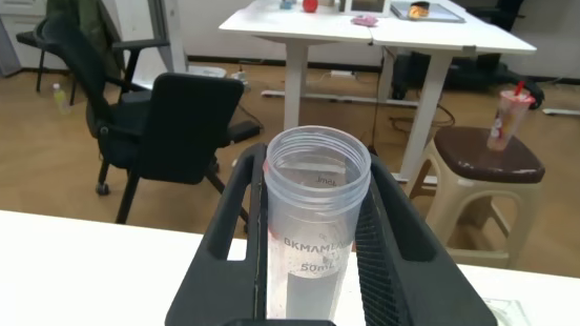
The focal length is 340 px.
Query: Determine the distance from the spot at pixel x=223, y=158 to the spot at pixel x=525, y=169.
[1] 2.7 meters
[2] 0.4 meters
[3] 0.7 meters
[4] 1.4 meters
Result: [4] 1.4 meters
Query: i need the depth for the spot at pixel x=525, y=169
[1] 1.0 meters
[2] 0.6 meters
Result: [1] 1.0 meters
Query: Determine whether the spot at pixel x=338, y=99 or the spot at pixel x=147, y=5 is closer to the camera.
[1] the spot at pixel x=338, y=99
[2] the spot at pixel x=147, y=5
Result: [2] the spot at pixel x=147, y=5
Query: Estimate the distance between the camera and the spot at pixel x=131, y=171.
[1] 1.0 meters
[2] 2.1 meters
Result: [1] 1.0 meters
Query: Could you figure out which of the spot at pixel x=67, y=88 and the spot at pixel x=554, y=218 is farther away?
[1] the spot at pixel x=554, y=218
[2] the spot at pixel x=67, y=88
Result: [2] the spot at pixel x=67, y=88
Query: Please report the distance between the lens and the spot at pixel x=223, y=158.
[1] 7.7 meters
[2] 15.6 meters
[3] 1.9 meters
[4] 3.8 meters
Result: [3] 1.9 meters
